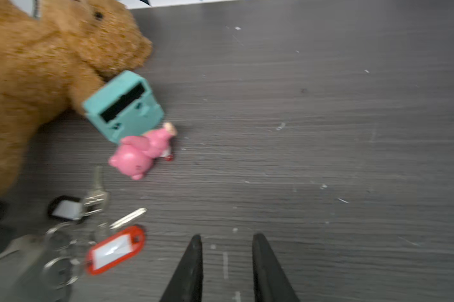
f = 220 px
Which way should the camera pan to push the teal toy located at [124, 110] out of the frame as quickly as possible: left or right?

Right

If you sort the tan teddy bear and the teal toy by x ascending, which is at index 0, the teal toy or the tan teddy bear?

The tan teddy bear

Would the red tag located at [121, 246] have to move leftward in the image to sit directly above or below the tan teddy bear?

Yes

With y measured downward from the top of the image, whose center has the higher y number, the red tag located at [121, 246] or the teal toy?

The red tag

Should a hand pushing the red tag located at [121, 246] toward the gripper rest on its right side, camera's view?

No

